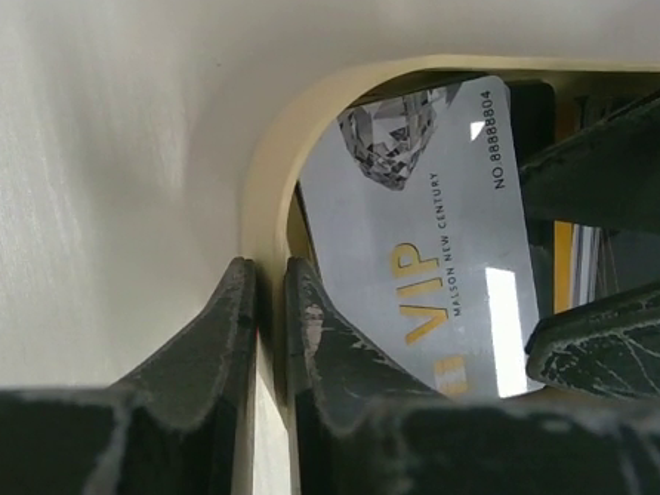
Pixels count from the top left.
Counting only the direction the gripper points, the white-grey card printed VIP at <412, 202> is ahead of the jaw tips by 1.1 cm.
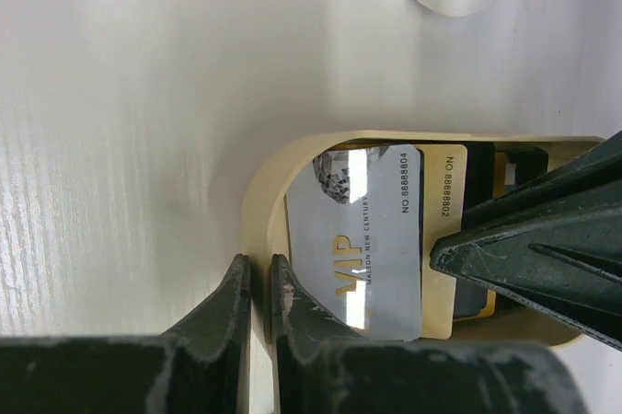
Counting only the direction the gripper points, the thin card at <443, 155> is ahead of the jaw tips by 3.7 cm.
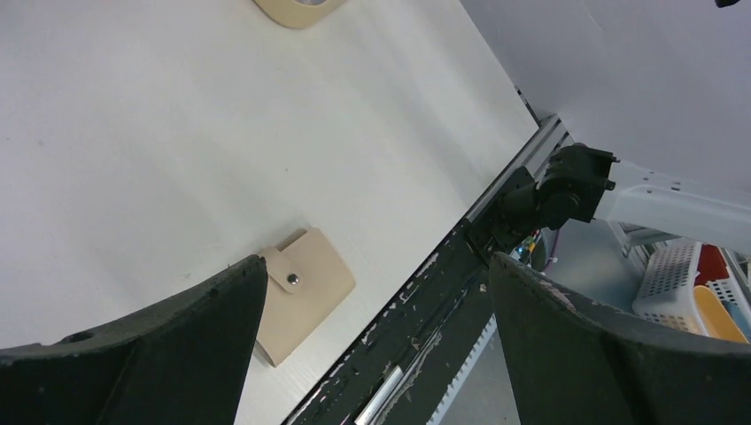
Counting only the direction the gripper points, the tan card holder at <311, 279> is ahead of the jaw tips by 9.2 cm.
